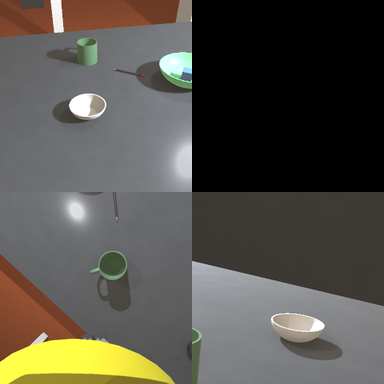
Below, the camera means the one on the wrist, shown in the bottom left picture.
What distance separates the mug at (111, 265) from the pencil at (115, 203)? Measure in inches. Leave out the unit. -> 6.4
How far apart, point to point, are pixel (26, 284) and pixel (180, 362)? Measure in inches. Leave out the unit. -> 61.8
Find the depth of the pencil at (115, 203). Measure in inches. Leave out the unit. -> 10.5
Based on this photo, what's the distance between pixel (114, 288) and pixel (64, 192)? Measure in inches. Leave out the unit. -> 12.6
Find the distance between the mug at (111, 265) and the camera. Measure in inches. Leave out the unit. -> 12.8
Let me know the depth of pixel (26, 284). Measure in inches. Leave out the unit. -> 52.9
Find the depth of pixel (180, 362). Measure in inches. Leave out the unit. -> 14.9
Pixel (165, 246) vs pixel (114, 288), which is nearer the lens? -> pixel (165, 246)
